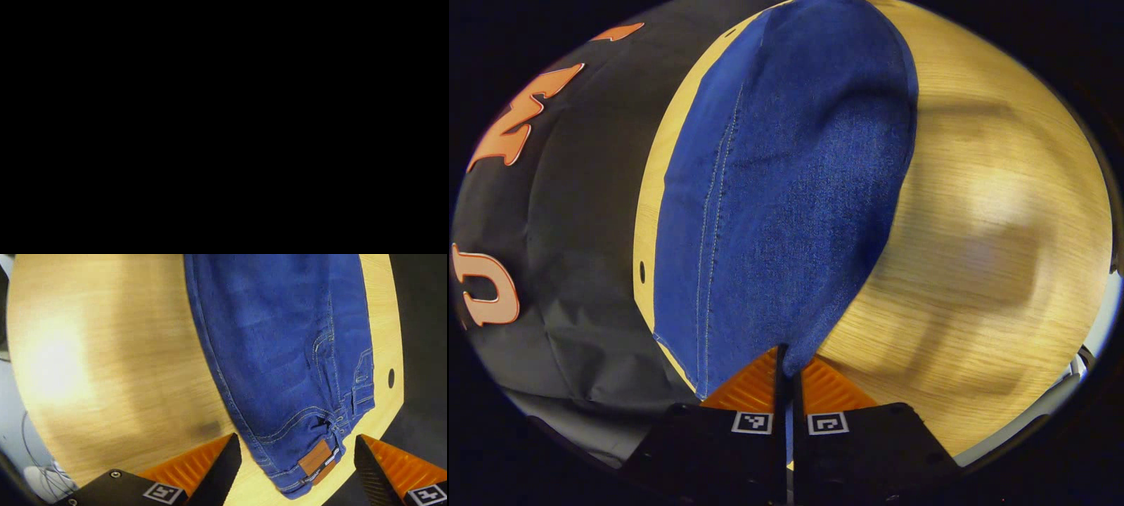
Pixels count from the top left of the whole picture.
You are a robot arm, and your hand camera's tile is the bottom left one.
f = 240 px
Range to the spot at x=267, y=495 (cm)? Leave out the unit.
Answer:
22.5
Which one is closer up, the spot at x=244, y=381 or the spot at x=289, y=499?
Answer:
spot at x=244, y=381
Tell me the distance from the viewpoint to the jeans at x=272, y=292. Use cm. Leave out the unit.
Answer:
17.6
